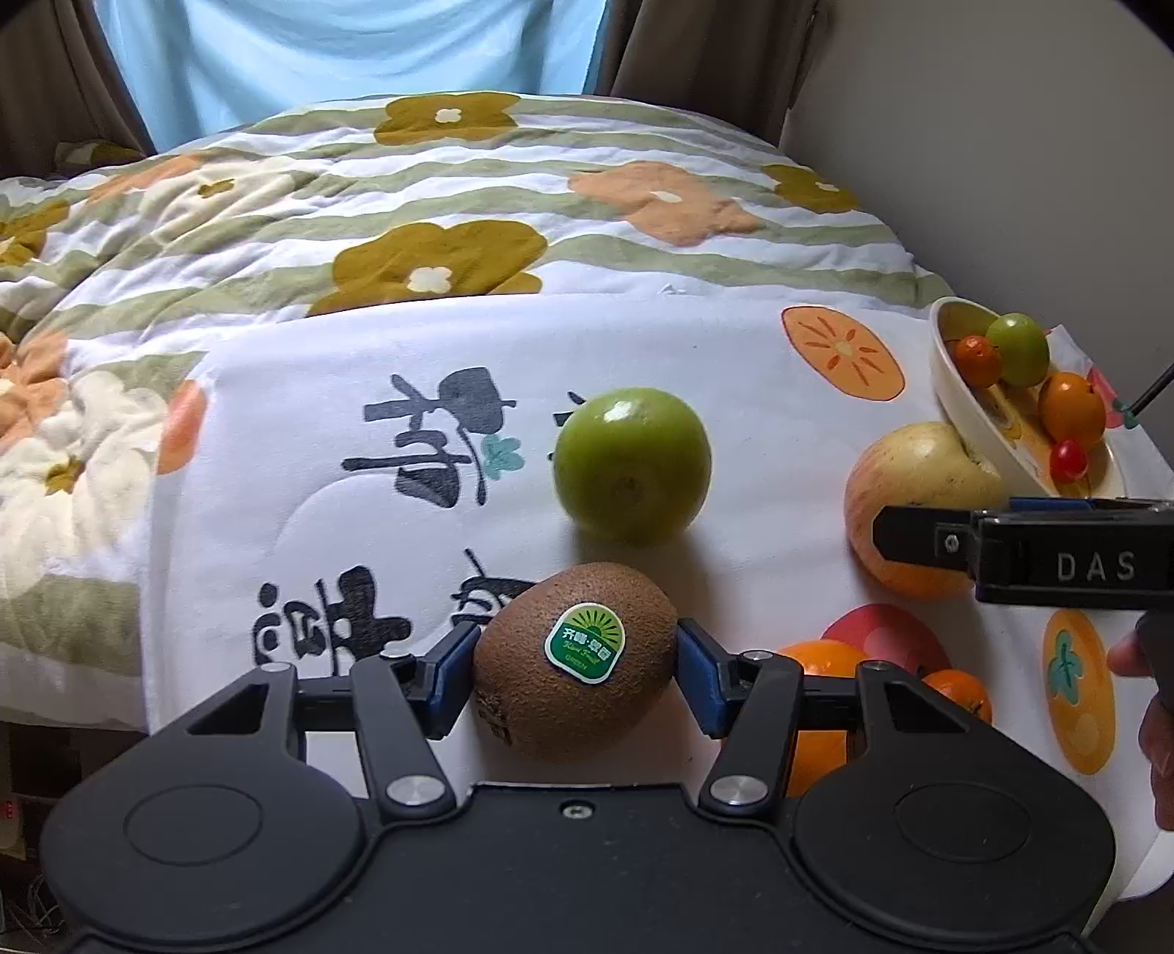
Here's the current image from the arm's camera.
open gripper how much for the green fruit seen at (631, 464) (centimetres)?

5.1 centimetres

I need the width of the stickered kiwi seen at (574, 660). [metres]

0.055 metres

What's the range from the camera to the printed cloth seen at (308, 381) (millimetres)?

208 millimetres

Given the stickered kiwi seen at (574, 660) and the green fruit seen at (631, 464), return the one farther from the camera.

the green fruit

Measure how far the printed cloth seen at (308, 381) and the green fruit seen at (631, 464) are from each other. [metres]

0.144 metres

